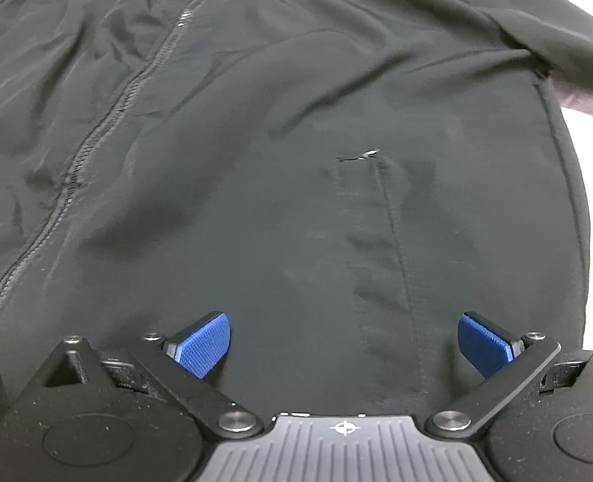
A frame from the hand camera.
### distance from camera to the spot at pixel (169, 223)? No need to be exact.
The depth is 18 cm.

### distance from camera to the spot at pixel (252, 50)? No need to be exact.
The depth is 23 cm.

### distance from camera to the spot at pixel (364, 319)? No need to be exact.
The depth is 17 cm.

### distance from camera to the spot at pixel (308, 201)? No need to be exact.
The depth is 19 cm.

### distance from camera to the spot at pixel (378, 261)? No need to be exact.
The depth is 18 cm.

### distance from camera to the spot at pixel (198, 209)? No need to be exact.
The depth is 18 cm.

